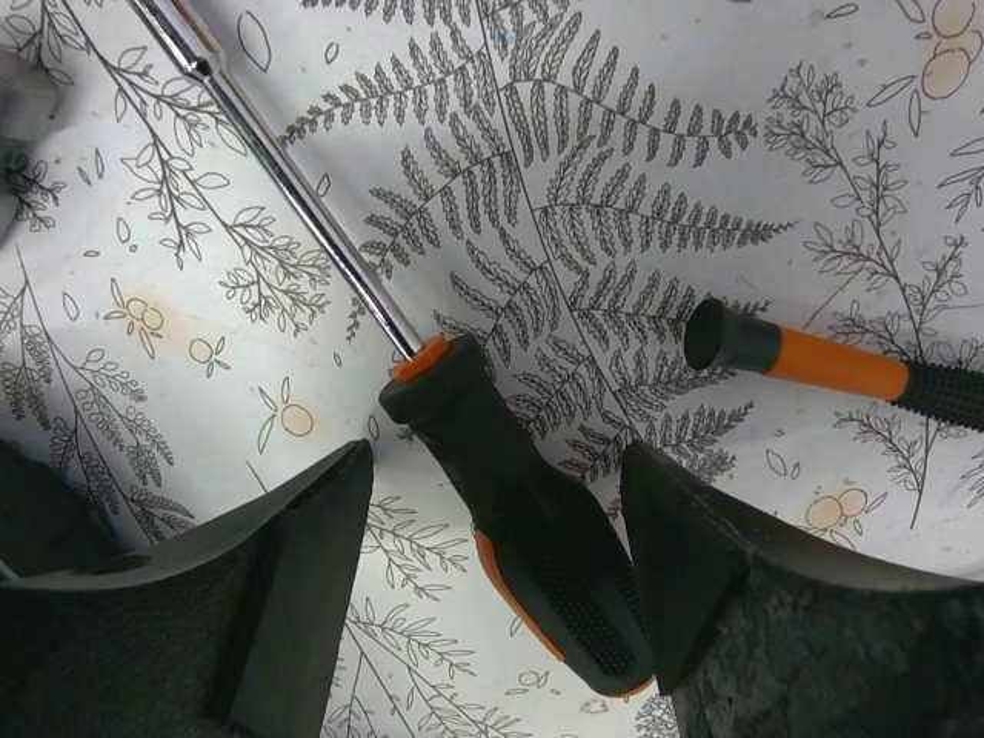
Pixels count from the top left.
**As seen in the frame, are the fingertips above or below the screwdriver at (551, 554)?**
above

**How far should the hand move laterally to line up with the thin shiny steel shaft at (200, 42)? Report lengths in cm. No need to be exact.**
6 cm to the left

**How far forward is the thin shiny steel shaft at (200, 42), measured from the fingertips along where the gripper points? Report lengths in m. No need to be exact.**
roughly 0.04 m

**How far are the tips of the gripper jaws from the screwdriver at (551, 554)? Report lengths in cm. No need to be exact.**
roughly 3 cm

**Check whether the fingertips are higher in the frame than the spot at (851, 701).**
yes

